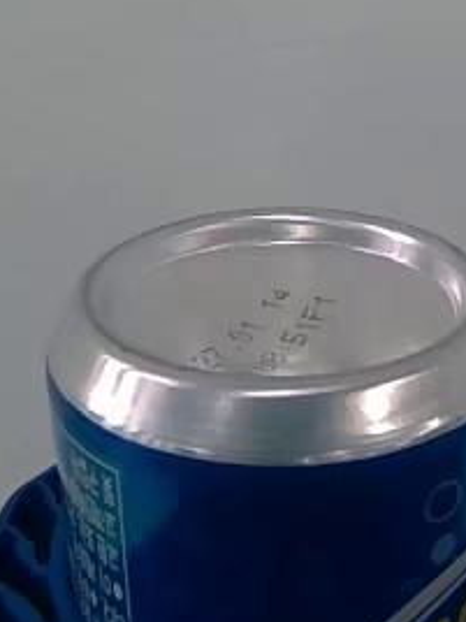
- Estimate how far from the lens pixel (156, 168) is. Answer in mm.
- approx. 197 mm
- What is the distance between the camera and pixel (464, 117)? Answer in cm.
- approx. 17.7 cm
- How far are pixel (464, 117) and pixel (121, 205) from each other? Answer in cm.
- approx. 7.7 cm
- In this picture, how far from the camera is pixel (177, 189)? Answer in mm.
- approx. 198 mm
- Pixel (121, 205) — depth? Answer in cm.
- approx. 20.3 cm
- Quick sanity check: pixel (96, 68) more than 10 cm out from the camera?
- yes
